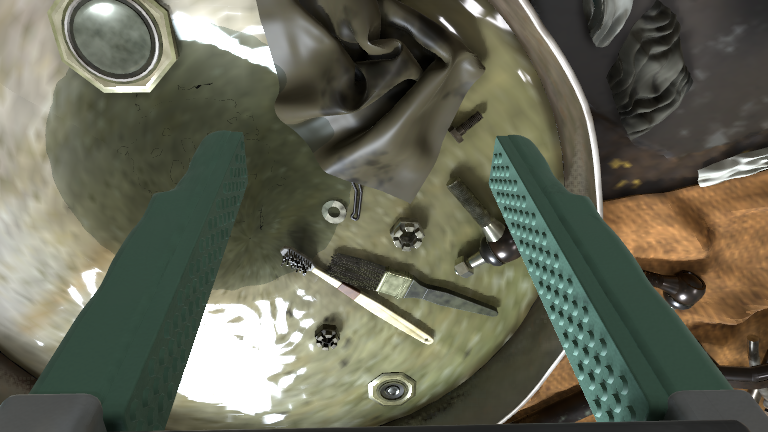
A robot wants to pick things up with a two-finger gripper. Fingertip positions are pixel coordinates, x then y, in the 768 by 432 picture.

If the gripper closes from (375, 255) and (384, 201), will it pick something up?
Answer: No

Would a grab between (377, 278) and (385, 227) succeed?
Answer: No

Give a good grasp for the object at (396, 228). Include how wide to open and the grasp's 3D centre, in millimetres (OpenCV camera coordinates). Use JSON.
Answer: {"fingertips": [[378, 234], [433, 226]], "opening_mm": 49, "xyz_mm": [20, 13, 490]}

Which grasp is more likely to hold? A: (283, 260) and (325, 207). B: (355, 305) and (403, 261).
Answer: B

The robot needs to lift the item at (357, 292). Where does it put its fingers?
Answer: [[367, 320], [407, 260]]

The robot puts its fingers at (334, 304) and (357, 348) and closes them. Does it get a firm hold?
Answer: No

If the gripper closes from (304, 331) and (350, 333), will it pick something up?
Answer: Yes

